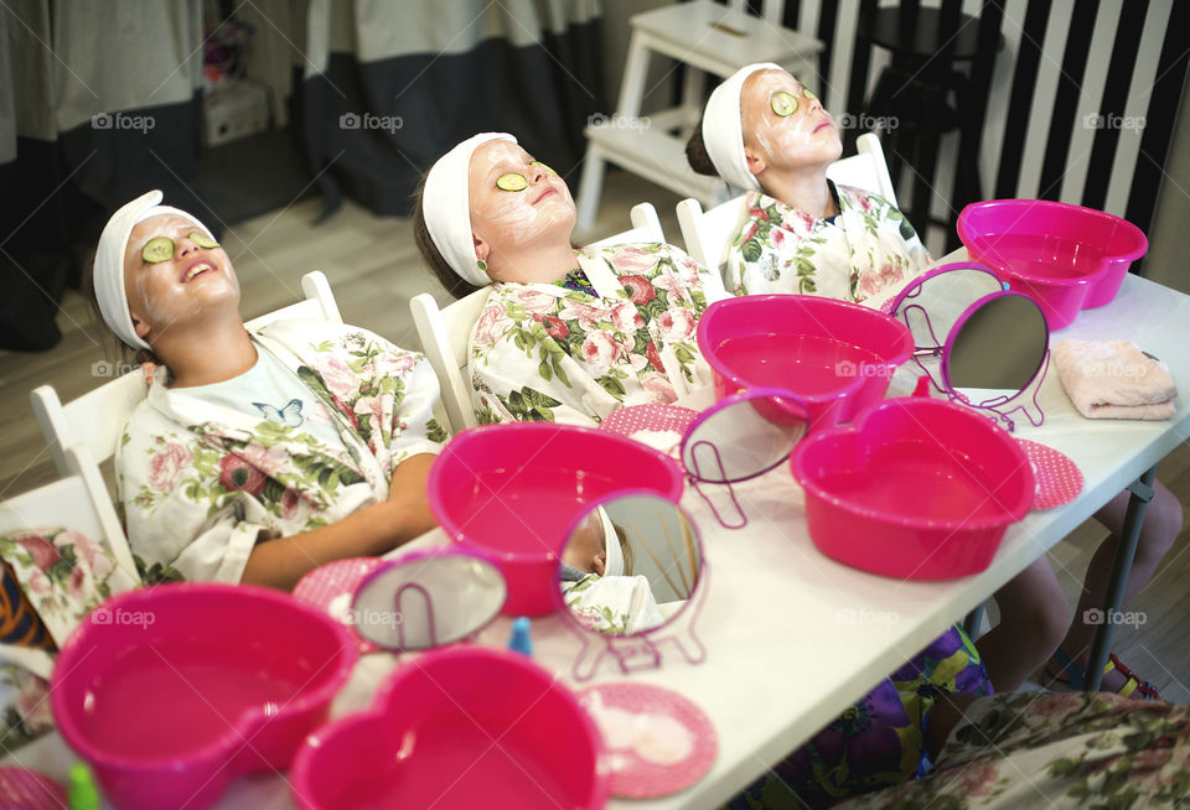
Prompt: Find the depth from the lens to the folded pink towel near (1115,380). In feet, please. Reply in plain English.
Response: It's 7.6 ft away.

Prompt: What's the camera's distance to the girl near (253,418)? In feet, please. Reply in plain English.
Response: Roughly 7.6 ft.

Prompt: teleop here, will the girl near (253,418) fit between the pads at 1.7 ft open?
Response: yes

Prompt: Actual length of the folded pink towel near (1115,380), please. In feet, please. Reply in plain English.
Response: 0.6 ft or so.

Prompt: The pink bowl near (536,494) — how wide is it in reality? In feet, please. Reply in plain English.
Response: I'd estimate 0.9 ft.

